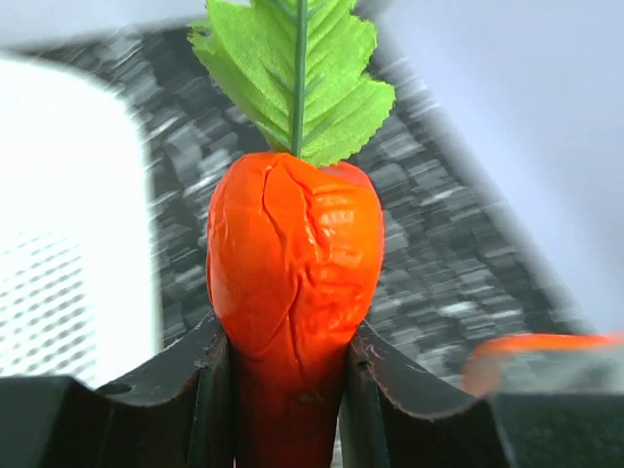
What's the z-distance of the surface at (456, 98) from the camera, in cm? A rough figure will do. 69 cm from the camera.
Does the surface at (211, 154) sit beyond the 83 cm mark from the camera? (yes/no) No
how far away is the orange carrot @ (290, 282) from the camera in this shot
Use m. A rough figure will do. About 0.09 m.
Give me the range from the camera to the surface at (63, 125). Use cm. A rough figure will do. Maybe 37 cm.
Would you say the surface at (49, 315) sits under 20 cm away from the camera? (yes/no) No
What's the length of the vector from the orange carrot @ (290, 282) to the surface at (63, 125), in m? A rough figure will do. 0.36 m or so.
